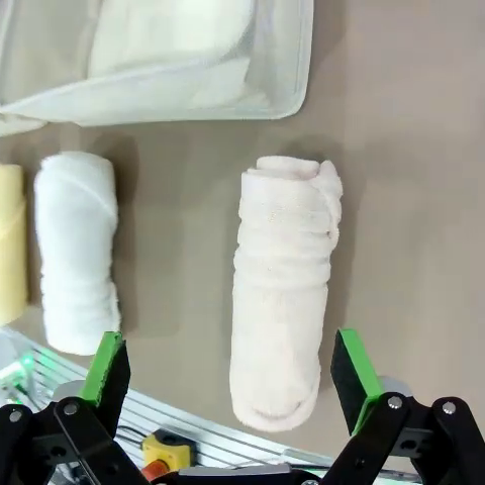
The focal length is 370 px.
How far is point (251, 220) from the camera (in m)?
0.255
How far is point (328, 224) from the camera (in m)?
0.248
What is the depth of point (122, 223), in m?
0.382
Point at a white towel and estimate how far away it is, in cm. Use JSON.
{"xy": [290, 202], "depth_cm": 24.3}
